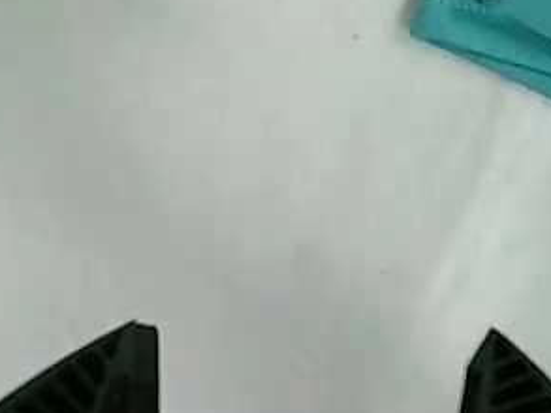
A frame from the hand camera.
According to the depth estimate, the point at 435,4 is 22 centimetres from the camera.
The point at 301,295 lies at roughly 24 centimetres from the camera.
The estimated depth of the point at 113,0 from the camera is 24 centimetres.
